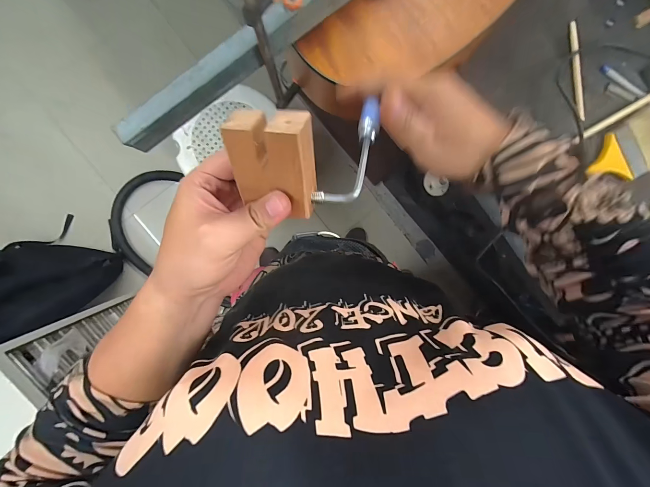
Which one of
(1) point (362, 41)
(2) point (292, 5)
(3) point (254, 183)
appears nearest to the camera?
(3) point (254, 183)

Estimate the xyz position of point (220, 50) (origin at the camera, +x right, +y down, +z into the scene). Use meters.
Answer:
(-0.125, -0.231, 0.355)

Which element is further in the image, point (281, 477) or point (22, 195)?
point (22, 195)

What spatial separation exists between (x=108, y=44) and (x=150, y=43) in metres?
0.15

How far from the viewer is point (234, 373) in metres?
0.18

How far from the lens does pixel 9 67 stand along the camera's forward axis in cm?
119.9

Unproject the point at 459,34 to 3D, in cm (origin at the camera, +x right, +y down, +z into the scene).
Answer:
(18.2, -28.1, 40.0)

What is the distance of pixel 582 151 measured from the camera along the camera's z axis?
564 mm

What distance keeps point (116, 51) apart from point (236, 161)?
146.2 cm

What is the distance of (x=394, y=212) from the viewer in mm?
1290

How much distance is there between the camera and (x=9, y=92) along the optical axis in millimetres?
1197

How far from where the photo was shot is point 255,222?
0.20 metres

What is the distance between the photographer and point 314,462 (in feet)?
0.46

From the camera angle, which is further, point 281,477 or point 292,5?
point 292,5

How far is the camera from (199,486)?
0.13m

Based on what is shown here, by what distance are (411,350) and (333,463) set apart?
3.59 inches

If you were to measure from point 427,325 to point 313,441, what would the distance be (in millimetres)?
129

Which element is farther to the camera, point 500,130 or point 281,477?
point 500,130

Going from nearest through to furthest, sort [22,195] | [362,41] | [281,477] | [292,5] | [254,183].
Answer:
[281,477], [254,183], [292,5], [362,41], [22,195]

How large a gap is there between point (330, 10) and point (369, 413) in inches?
18.02

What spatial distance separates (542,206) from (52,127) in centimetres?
153.6

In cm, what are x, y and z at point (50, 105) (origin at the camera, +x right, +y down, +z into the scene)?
(-101.6, -50.9, 109.7)

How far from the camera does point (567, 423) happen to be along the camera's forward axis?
0.466 ft
